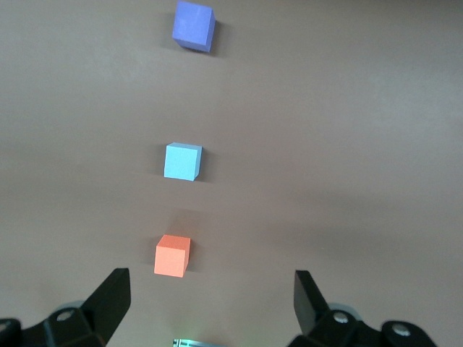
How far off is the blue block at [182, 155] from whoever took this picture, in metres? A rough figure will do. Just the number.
0.52

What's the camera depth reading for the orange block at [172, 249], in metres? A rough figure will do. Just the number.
0.57

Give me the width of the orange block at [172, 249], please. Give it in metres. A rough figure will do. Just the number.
0.07

